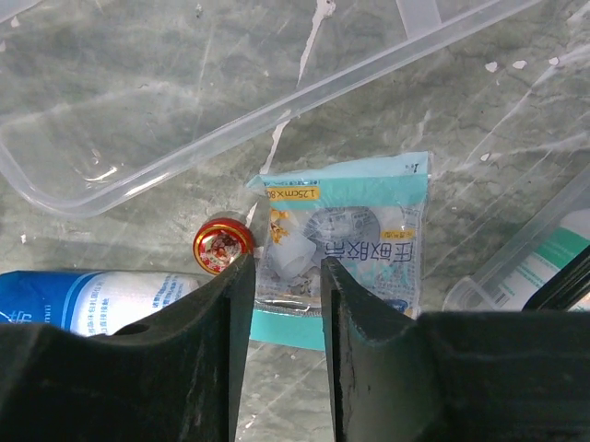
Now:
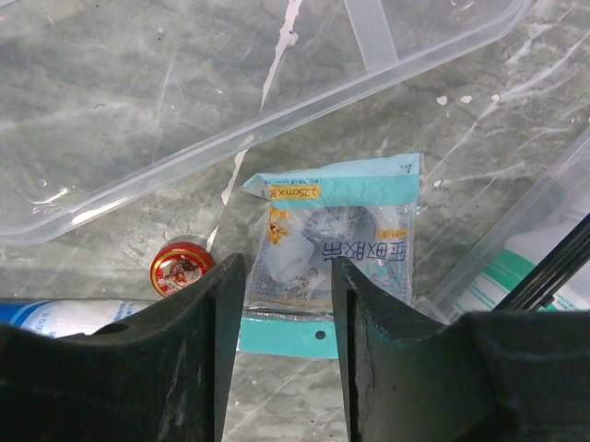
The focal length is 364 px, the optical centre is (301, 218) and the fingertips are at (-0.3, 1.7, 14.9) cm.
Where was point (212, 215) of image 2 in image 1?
[251, 192]
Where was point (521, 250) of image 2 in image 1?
[578, 229]
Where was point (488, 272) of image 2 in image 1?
[540, 251]
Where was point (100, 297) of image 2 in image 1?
[148, 270]
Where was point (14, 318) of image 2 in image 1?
[72, 286]
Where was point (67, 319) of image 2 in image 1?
[119, 288]
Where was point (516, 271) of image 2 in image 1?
[572, 250]
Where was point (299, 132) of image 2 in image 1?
[336, 105]
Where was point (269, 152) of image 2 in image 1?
[307, 127]
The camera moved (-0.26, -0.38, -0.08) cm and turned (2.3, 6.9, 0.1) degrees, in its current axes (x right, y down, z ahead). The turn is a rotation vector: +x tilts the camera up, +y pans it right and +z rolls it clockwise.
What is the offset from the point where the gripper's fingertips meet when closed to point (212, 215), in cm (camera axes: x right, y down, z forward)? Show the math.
Match in image 1: (251, 192)
Lens distortion: small
With the camera's turn undone = (251, 192) rotated by (-2.3, -6.9, -0.1) degrees = (205, 206)
Shift in y = 206 - 215 = -9 px, too small to triangulate
Depth ≈ 15.2 cm
Right of the camera = (x - centre x) * depth / focal length = (212 - 301) * 15.2 / 364 = -3.7 cm
Down from the camera = (y - centre y) * depth / focal length = (215 - 218) * 15.2 / 364 = -0.1 cm
Offset = (right, down, depth) - fingertips = (-3.7, -0.1, 15.2) - (-0.3, 1.7, 14.9) = (-3.4, -1.8, 0.3) cm
Would closing now pinch that exact spot? no
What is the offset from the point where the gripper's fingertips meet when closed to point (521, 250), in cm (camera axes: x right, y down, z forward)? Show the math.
Match in image 1: (578, 229)
Lens distortion: small
With the camera's turn undone = (578, 229) rotated by (-2.3, -6.9, -0.1) degrees = (515, 242)
Shift in y = 242 - 250 = -8 px, too small to triangulate
Depth ≈ 15.2 cm
Right of the camera = (x - centre x) * depth / focal length = (521 - 301) * 15.2 / 364 = 9.2 cm
Down from the camera = (y - centre y) * depth / focal length = (250 - 218) * 15.2 / 364 = 1.3 cm
Offset = (right, down, depth) - fingertips = (9.2, 1.3, 15.2) - (-0.3, 1.7, 14.9) = (9.5, -0.4, 0.3) cm
Would closing now pinch that exact spot? no
